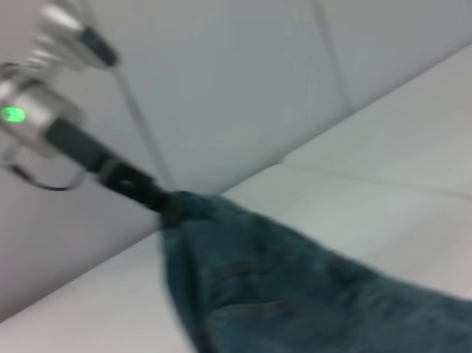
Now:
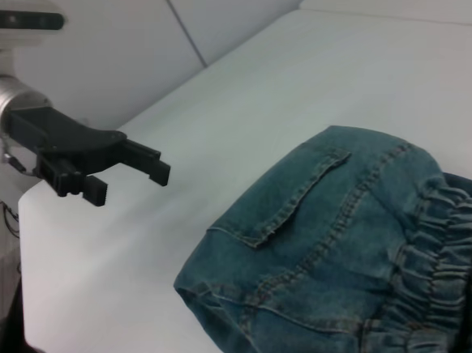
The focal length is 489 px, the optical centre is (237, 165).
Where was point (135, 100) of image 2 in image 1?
[121, 237]
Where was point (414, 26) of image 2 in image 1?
[418, 185]
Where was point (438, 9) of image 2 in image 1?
[442, 170]
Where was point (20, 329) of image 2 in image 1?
out of view
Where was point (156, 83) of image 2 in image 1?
[145, 220]
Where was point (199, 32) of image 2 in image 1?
[195, 172]
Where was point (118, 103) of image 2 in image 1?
[103, 239]
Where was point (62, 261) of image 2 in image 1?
out of view
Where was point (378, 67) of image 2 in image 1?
[382, 226]
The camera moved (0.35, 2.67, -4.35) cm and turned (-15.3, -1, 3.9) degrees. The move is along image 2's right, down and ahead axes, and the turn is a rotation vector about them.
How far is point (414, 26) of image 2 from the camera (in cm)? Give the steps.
Match in image 1: (418, 185)
Lens distortion: small
Without the rotation = (418, 185) rotated by (15.3, 1, -3.9) degrees = (430, 39)
Disparity in x = 430 - 414 = 16 px
Pixels from centre = 430 - 237 = 193 px
Depth = (focal length × move right - pixels from centre × move ahead) / disparity = (489 × 0.35 - 193 × (-4.35)) / 16 = (171.15 - (-839.55)) / 16 = 1010.7 / 16 = 63.2 cm
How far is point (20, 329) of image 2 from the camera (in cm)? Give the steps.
Match in image 1: out of view, so can't triangulate
Depth by eye ≈ 52.8 cm
